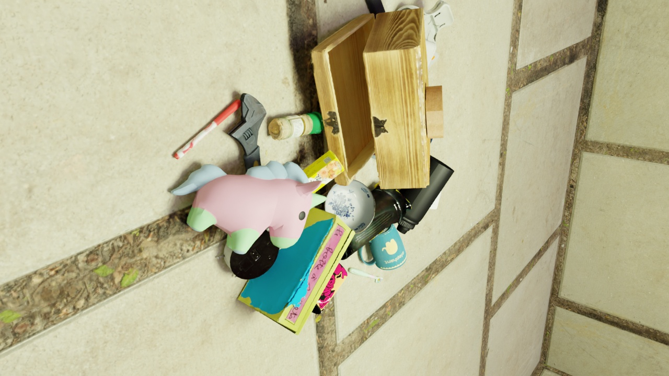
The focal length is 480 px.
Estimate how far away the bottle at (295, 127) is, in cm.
87.0
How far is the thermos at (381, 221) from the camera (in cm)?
108.1
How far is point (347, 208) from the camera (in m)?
0.978
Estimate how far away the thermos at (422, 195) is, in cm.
118.8
